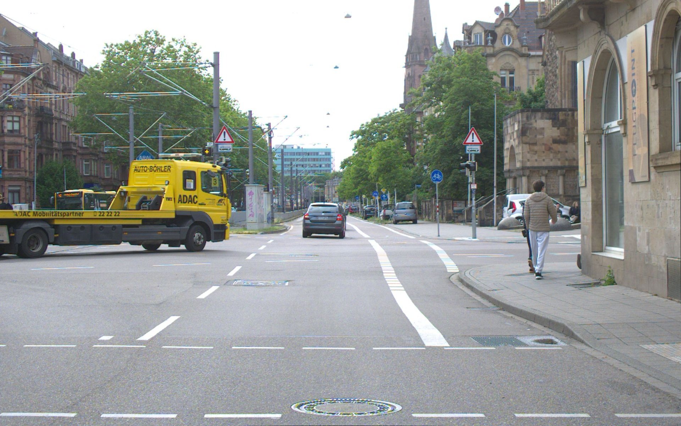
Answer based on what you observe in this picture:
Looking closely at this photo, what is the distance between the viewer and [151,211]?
109ft

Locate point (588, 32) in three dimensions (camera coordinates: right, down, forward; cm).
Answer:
(449, -313, 2177)

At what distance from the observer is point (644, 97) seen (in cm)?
1787

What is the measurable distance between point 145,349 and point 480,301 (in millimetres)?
8650

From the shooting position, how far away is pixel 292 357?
1164 centimetres

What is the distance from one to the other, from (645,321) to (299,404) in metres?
6.56

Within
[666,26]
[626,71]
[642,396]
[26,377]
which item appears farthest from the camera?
[626,71]

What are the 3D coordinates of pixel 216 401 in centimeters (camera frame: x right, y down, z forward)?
(-89, 140, 888)

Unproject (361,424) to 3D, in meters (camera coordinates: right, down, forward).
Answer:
(0.15, 1.41, 7.99)

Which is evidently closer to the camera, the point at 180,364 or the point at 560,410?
the point at 560,410

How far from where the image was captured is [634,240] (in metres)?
18.6

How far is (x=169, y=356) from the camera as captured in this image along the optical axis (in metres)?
11.5

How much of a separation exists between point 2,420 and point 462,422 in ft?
10.0

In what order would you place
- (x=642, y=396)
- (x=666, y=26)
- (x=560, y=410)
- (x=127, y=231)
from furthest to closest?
1. (x=127, y=231)
2. (x=666, y=26)
3. (x=642, y=396)
4. (x=560, y=410)

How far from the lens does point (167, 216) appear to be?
3358 centimetres

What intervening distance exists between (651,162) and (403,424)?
1051 cm

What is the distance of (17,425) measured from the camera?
7892mm

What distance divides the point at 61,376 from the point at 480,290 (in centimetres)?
1252

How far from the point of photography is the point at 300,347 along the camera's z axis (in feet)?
40.6

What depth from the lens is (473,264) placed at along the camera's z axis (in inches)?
1121

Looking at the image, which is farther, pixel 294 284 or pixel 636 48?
pixel 294 284

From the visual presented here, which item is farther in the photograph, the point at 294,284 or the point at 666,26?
the point at 294,284

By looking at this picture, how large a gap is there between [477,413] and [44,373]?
390 cm
